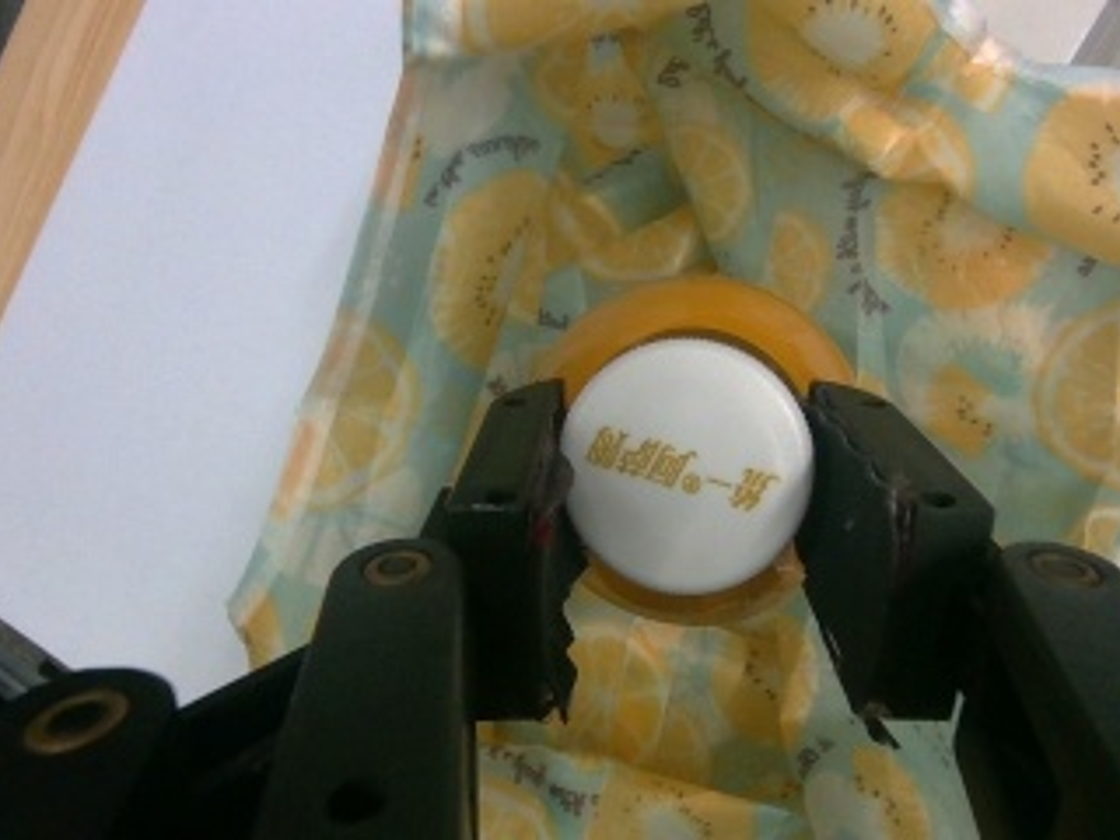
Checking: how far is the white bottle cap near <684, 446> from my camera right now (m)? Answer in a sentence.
The z-distance from the camera to the white bottle cap near <684, 446> is 0.095 metres.

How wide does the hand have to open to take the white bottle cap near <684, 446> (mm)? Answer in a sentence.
Measured across, the white bottle cap near <684, 446> comes to 29 millimetres.

